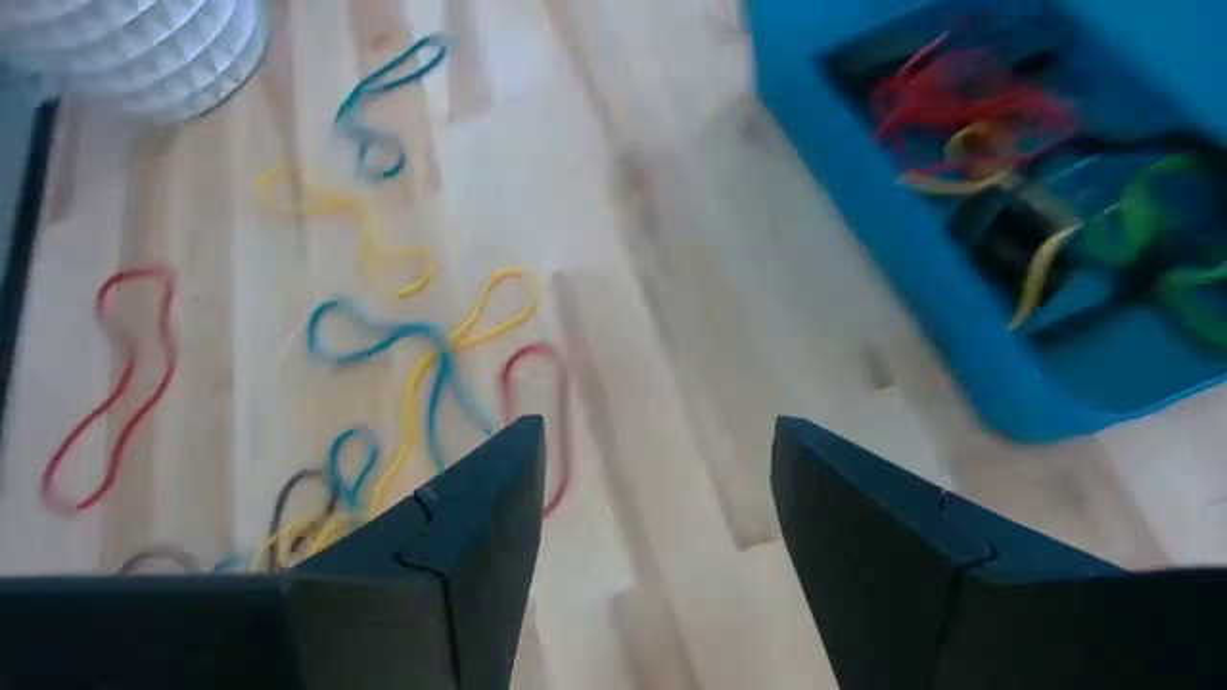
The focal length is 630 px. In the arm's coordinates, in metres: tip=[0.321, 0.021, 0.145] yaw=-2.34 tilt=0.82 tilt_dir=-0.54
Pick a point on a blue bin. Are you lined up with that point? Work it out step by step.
Blue bin: at (1147, 56)
Spot straight below the gripper: (733, 552)
Error right in the picture ≈ 0.217 m
Error up in the picture ≈ 0.223 m
Picture right, in the arm's axes = (cos(yaw), sin(yaw)) = (cos(-2.34), sin(-2.34)) = (-0.696, -0.718)
Picture up, in the arm's axes = (-sin(yaw), cos(yaw)) = (0.718, -0.696)
Move = error right × picture right + error up × picture up = 0.217 × (-0.696, -0.718) + 0.223 × (0.718, -0.696) = (0.009, -0.311) m
New position = tip + move = (0.321, 0.021) + (0.009, -0.311) = (0.330, -0.290) m
Length of the move = √(0.009² + (-0.311)²) = 0.311 m
Lined up (within 0.02 m)? 0.311 ≥ 0.02, so no
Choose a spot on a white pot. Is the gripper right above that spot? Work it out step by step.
White pot: at (156, 56)
Spot straight below the gripper: (733, 552)
Error right in the picture ≈ -0.325 m
Error up in the picture ≈ 0.295 m
Picture right, in the arm's axes = (cos(yaw), sin(yaw)) = (cos(-2.34), sin(-2.34)) = (-0.696, -0.718)
Picture up, in the arm's axes = (-sin(yaw), cos(yaw)) = (0.718, -0.696)
Move = error right × picture right + error up × picture up = -0.325 × (-0.696, -0.718) + 0.295 × (0.718, -0.696) = (0.438, 0.028) m
New position = tip + move = (0.321, 0.021) + (0.438, 0.028) = (0.759, 0.049) m
Length of the move = √(0.438² + 0.028²) = 0.439 m
Lined up (within 0.02 m)? 0.439 ≥ 0.02, so no
